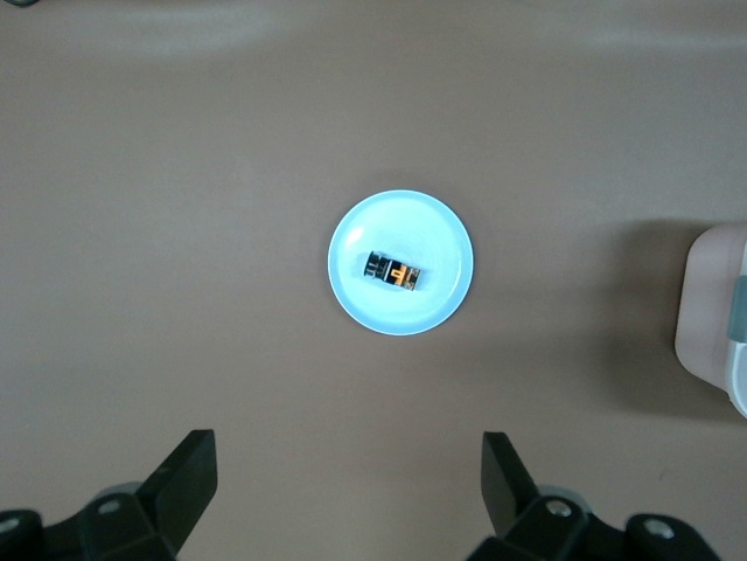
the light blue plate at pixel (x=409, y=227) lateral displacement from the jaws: Right by 0.051 metres
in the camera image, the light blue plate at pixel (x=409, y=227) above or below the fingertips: Above
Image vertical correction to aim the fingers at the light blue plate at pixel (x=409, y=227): Up
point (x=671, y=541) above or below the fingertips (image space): Below
